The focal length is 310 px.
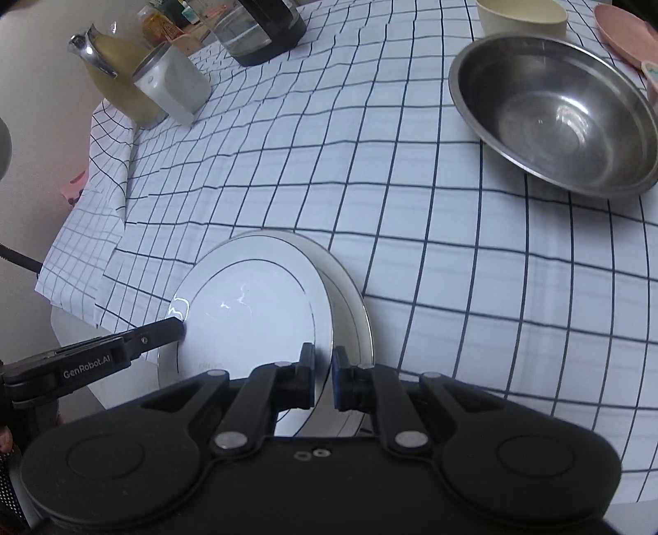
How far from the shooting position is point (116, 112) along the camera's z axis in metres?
0.582

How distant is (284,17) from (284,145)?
0.206m

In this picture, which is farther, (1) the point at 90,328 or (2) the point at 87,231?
(2) the point at 87,231

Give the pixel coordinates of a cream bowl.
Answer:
(522, 16)

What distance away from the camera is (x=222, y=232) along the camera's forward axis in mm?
315

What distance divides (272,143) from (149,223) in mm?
225

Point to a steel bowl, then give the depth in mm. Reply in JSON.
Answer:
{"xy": [563, 119], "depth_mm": 188}

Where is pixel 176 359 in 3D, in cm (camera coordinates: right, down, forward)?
(-10.8, 5.8, 20.2)

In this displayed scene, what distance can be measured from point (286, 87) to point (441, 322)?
13.83 inches

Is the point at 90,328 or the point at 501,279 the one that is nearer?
the point at 501,279

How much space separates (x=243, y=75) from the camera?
16.45 inches

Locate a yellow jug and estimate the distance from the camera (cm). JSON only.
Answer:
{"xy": [119, 82], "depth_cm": 39.2}

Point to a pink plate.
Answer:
(624, 33)

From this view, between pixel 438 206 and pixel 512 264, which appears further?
pixel 438 206

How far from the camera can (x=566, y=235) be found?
0.563 feet

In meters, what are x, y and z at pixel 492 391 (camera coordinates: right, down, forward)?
(0.112, 0.074, 0.170)

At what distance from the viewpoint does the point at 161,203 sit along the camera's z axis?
397 millimetres

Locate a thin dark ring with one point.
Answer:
(251, 305)

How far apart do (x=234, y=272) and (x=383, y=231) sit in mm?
118

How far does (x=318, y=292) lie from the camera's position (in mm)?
164

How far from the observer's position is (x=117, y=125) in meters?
0.575

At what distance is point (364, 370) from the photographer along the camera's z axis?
10.1cm
